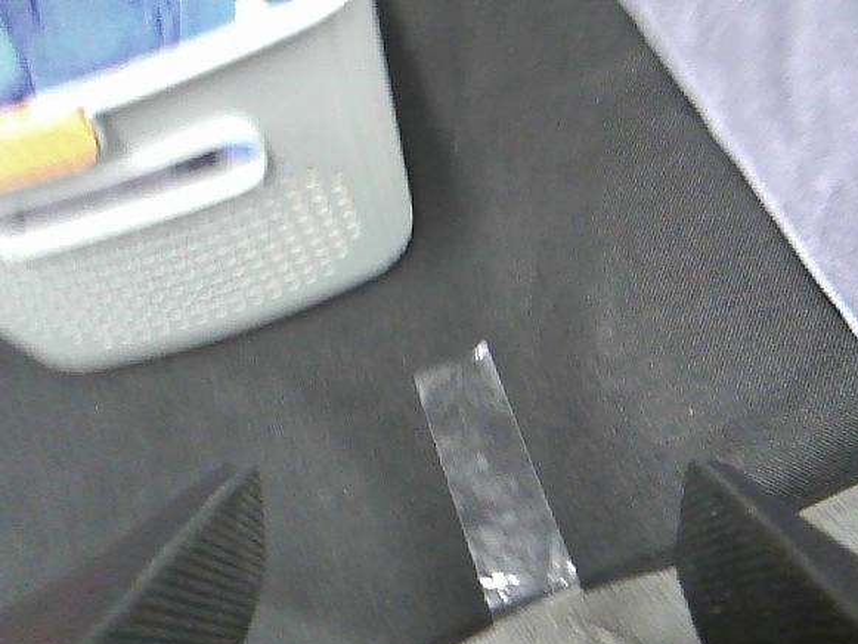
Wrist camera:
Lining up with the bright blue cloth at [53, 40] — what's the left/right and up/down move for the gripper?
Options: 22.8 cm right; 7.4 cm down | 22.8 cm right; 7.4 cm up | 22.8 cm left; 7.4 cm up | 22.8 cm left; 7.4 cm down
22.8 cm left; 7.4 cm up
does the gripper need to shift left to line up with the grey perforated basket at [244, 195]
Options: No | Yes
Yes
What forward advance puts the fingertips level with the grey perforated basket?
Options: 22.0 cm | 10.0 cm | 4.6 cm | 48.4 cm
22.0 cm
